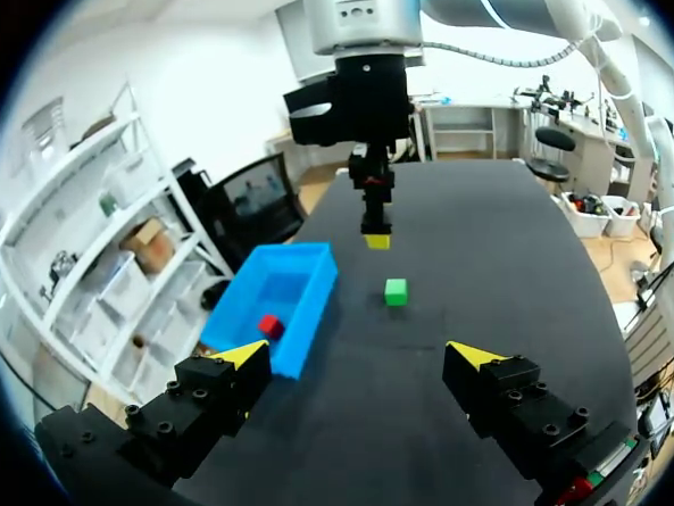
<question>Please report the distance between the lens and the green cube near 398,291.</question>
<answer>0.35 meters</answer>
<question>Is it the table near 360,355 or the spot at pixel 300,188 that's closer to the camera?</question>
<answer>the table near 360,355</answer>
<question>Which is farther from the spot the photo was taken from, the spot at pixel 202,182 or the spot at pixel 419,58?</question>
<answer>the spot at pixel 419,58</answer>
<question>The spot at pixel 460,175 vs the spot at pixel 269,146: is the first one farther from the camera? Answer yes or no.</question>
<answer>no</answer>
